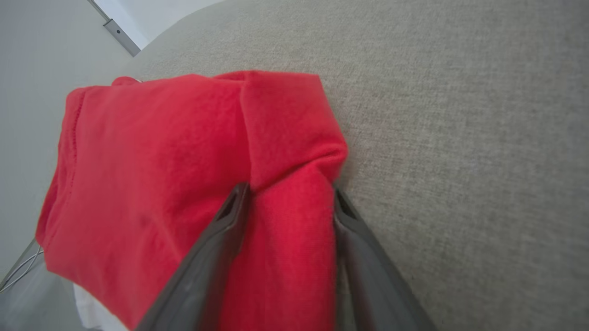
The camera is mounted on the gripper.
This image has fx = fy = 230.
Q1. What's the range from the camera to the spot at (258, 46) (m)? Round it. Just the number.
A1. 0.16

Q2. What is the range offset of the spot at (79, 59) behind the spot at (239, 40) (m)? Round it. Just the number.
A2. 0.51

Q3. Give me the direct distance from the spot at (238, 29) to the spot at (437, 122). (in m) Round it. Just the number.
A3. 0.19

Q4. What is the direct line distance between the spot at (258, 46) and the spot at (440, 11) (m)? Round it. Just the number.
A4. 0.12

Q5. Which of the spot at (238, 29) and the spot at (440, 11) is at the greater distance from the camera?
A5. spot at (238, 29)

